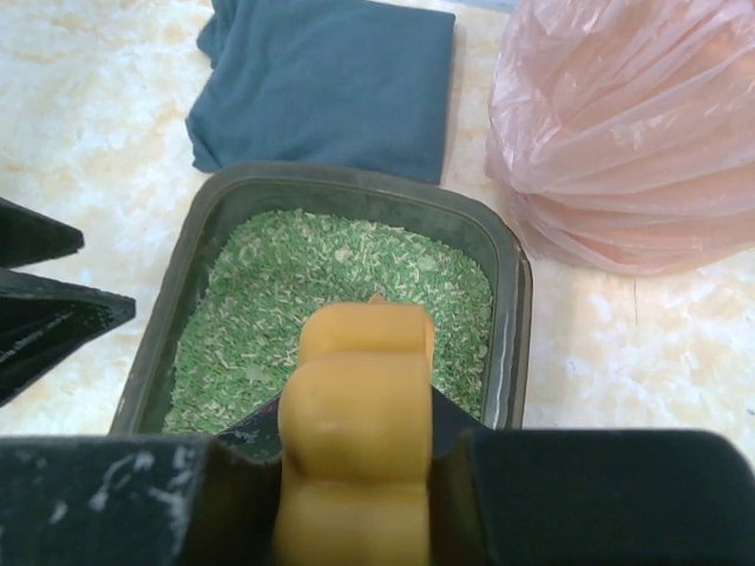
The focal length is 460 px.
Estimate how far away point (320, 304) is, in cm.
36.1
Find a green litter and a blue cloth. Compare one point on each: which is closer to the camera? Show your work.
Green litter: pixel (289, 262), depth ~ 38.4 cm
Blue cloth: pixel (319, 81), depth ~ 43.1 cm
Compare the depths: 38.4 < 43.1
Closer to the camera: green litter
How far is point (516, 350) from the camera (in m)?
0.31
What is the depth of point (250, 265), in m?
0.38
